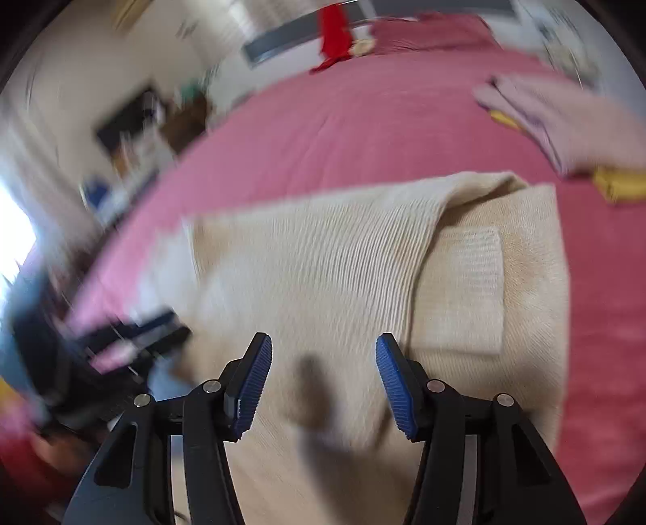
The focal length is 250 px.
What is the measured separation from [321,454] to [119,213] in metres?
1.512

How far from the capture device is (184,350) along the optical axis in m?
0.220

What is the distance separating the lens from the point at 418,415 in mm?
65

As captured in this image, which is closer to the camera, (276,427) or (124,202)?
(276,427)

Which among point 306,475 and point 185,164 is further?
point 185,164

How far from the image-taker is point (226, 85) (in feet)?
5.204

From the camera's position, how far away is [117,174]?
1.453m

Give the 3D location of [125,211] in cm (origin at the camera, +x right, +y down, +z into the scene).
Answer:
(-111.9, -34.1, 106.1)

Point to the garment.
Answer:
(323, 263)

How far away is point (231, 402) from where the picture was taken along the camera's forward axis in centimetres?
6.7

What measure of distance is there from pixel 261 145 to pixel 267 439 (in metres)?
0.541

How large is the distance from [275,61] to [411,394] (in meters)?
2.058

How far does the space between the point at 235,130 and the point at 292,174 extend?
57.2 centimetres

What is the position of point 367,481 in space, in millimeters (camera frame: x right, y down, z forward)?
(27, 127, 110)

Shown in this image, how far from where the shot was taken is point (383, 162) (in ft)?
0.938

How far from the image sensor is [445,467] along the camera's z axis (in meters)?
0.045

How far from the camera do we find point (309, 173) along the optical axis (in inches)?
13.14

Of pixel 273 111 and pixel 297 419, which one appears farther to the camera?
pixel 273 111
